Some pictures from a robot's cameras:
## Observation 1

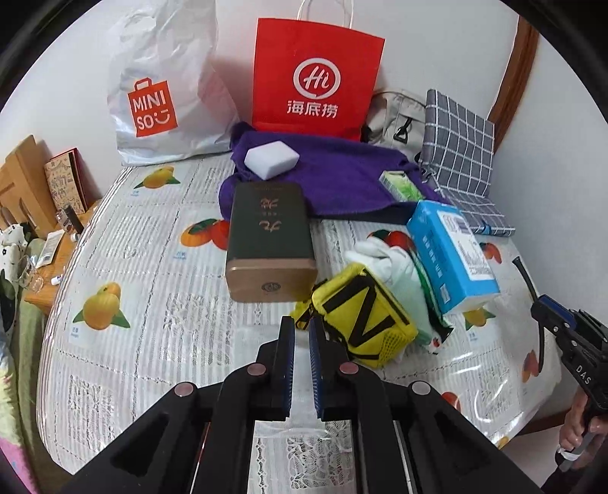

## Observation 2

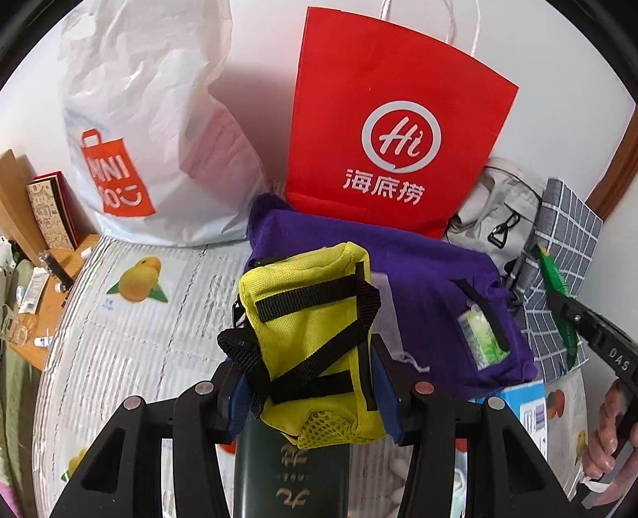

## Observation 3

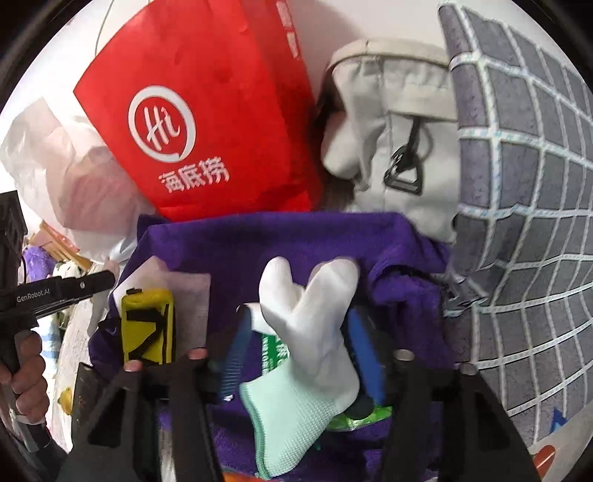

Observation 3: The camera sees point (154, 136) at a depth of 16.5 centimetres.
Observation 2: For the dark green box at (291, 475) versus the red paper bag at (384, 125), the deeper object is the red paper bag.
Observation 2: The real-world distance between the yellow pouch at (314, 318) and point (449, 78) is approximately 24.6 centimetres.
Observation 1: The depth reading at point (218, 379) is 18.4 centimetres.
